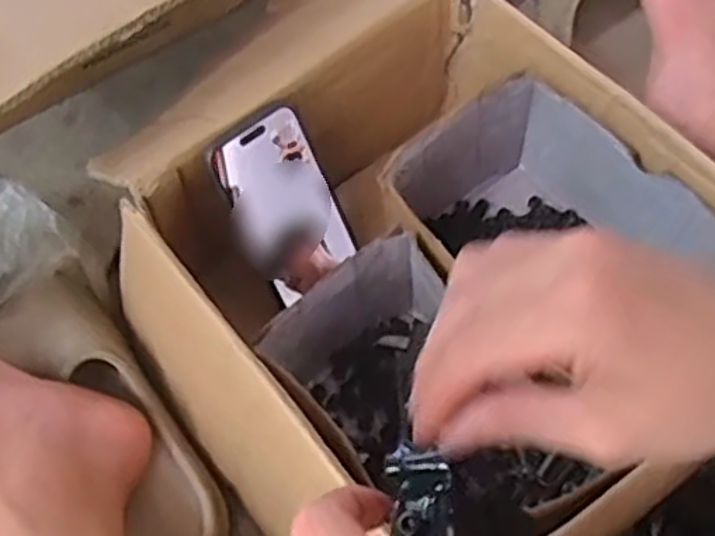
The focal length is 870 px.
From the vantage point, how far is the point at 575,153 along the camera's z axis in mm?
611

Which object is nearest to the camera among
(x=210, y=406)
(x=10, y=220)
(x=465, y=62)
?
(x=210, y=406)

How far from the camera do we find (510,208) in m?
0.663

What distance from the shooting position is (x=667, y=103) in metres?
0.609

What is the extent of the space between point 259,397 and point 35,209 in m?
0.229

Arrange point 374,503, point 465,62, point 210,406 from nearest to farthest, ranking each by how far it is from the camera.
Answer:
1. point 374,503
2. point 210,406
3. point 465,62

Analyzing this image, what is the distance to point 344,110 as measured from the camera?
0.643 metres

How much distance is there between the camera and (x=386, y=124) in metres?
0.693

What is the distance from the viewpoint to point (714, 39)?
60.7 centimetres

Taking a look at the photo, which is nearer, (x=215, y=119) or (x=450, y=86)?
(x=215, y=119)

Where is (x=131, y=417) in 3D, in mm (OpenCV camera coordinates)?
(-137, 91, 524)

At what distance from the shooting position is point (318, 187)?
591 mm

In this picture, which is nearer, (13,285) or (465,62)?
(13,285)

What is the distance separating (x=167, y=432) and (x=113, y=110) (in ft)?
1.019

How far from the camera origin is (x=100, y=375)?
53.8 centimetres

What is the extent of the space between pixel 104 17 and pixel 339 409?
0.307 meters

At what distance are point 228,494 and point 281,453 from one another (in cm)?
11.4

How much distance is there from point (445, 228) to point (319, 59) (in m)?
0.159

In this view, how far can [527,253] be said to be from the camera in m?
0.315

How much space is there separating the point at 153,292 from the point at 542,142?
0.975ft

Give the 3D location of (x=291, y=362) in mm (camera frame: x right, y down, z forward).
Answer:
(-41, 58, 537)

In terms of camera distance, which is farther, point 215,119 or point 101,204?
point 101,204

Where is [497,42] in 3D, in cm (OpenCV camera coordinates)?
(10.1, -16.3, 63.6)
